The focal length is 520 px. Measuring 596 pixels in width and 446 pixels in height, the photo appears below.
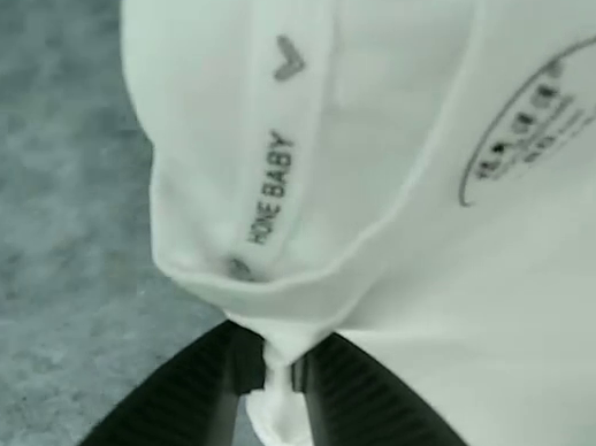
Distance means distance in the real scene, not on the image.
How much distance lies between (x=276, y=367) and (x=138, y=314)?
1.39 inches

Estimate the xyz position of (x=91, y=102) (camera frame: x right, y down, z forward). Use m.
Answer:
(-0.039, -0.022, 0.098)

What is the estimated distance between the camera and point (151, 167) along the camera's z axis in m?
0.103

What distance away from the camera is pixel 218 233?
4.30 inches

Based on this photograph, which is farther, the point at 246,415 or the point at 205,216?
the point at 246,415

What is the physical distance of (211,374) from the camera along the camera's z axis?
10.5 centimetres

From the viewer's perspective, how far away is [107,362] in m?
0.129

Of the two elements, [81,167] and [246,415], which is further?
[246,415]

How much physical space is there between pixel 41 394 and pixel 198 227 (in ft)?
0.220

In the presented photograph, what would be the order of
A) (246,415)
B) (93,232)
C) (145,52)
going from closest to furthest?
1. (145,52)
2. (93,232)
3. (246,415)

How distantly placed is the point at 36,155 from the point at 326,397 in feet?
0.243

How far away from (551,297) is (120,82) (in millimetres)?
109

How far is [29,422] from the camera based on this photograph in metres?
0.137

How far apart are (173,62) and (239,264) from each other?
0.044m

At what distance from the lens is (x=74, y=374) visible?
13.0 centimetres

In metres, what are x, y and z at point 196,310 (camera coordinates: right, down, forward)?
(-0.024, 0.021, 0.121)

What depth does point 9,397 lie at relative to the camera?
132 millimetres

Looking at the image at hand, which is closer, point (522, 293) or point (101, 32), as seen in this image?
point (101, 32)

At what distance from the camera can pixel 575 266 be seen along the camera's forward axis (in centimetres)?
12.3

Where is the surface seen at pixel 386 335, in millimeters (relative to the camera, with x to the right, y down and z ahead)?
(22, 28, 128)

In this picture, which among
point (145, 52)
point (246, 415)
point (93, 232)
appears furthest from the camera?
point (246, 415)

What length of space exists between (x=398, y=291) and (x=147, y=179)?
2.44 inches

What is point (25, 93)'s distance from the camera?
0.097 m
